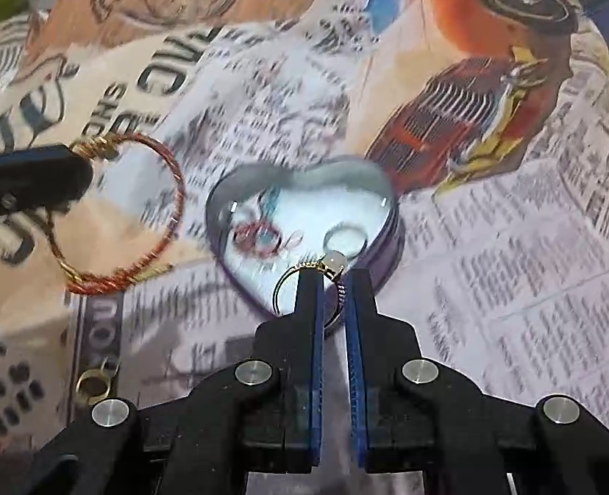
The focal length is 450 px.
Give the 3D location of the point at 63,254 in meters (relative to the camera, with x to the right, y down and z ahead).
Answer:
(-0.145, 0.009, 0.248)

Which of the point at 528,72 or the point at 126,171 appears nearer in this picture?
the point at 126,171

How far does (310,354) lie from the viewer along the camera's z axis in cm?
8.8

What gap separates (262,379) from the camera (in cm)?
8.0

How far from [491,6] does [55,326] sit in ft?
1.799

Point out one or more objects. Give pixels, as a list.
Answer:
- silver ring (345, 239)

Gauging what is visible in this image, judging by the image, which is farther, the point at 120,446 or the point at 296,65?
the point at 296,65

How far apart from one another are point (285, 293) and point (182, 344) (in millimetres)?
73

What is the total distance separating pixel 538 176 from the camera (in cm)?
25.6

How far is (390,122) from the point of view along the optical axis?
0.289 meters

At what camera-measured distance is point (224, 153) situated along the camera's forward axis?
0.942ft

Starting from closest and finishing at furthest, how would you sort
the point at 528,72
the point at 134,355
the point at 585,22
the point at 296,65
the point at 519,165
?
the point at 134,355, the point at 519,165, the point at 296,65, the point at 528,72, the point at 585,22

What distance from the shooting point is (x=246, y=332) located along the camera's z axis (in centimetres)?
22.5

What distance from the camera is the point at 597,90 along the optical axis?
32.1 cm

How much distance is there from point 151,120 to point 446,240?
0.711 feet

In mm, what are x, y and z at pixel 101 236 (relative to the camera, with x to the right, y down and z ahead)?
(-125, -3, 261)

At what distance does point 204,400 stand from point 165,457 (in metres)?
0.013

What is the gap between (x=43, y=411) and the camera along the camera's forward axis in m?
0.194
